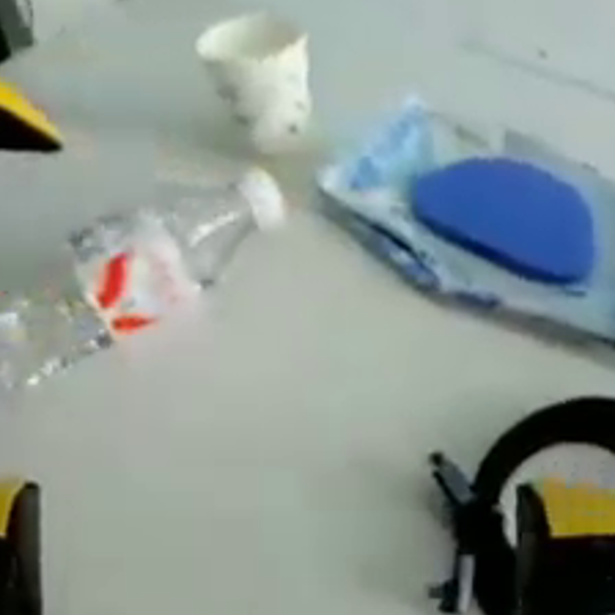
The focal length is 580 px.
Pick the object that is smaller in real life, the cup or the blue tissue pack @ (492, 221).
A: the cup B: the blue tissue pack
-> A
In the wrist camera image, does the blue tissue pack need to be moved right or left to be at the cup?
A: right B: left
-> B
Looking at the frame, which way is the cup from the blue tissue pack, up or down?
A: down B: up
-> B
